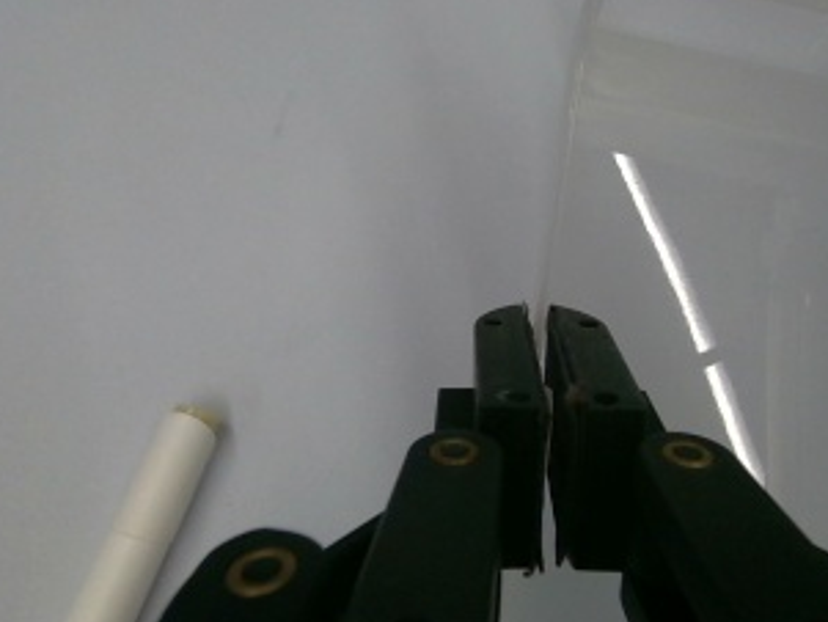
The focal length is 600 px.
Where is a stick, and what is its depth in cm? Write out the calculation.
Position in the image: (147, 518)
Edges: (119, 513), (174, 539)
Apparent span = √((174 − 119)² + (539 − 513)²) = 61 px
Real span ≈ 1.3 cm
Distance from the camera = focal length × real span ÷ apparent span = 600 × 1.3 ÷ 61 = 12.8 cm
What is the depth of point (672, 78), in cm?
14.0
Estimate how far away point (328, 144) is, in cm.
17.2
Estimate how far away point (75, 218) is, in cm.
15.3
